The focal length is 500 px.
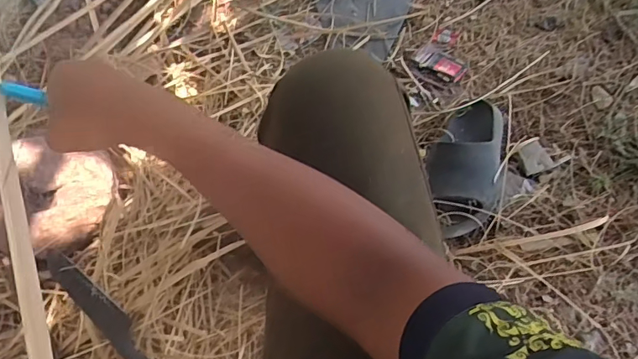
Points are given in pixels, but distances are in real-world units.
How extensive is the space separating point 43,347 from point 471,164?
632 millimetres

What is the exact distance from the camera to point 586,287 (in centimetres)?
73.8

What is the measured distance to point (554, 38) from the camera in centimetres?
94.8

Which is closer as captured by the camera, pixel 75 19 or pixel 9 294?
pixel 9 294

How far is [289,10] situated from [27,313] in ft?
2.885

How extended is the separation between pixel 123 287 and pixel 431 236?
0.556 metres

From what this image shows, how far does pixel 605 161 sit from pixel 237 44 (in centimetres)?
71.2

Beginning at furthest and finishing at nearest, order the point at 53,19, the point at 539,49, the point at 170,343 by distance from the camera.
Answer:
1. the point at 53,19
2. the point at 539,49
3. the point at 170,343

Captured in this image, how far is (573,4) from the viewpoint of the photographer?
3.169ft

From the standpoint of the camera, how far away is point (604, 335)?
0.701m

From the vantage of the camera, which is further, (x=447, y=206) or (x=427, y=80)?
(x=427, y=80)

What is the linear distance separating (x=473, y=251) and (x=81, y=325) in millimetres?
606

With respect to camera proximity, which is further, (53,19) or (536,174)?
(53,19)

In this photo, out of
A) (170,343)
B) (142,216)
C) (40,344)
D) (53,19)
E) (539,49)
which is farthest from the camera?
(53,19)

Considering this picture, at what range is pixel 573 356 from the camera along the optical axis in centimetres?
22.0

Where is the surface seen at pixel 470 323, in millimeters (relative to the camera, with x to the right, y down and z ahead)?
(74, 71, 243)

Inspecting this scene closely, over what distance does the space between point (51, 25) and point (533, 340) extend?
1119 mm

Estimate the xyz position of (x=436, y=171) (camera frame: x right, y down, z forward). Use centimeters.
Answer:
(18.5, -1.3, 77.8)

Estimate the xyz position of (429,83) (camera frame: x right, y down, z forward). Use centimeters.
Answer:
(21.0, -18.3, 94.5)

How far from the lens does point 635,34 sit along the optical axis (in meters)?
0.902

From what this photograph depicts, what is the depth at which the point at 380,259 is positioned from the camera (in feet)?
0.965

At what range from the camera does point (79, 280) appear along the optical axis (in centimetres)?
74.8

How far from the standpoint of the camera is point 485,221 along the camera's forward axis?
0.776m
